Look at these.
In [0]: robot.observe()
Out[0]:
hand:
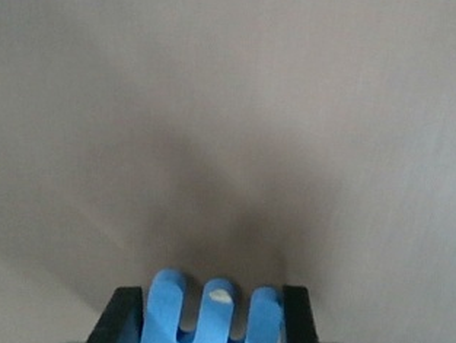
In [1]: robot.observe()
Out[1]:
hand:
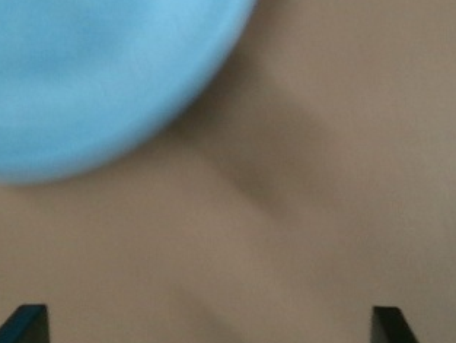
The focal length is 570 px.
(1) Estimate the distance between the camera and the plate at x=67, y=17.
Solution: 202 mm
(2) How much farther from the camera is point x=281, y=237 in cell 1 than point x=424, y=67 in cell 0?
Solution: 72 mm
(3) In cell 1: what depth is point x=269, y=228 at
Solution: 218 mm
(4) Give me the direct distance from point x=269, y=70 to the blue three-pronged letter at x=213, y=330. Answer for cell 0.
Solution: 71 mm
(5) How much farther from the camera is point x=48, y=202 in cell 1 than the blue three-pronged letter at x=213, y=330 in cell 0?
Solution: 72 mm
